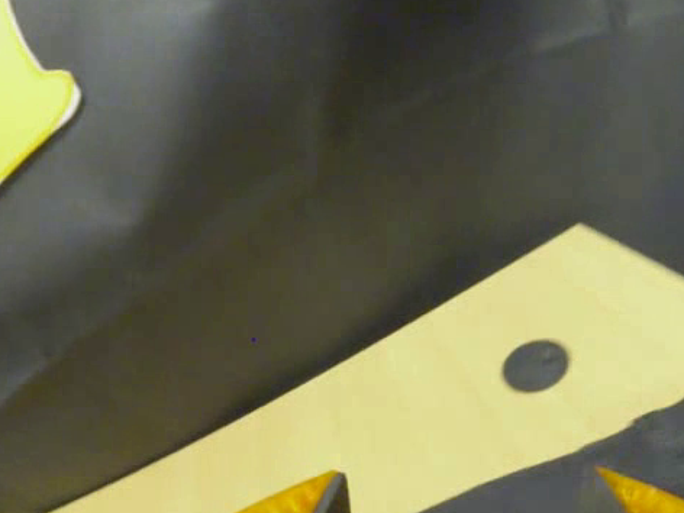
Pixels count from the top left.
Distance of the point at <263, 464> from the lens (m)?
0.403 m
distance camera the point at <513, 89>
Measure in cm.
41.4 cm
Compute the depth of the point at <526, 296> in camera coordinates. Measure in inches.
16.1 in
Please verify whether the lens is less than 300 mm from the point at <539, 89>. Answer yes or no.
no
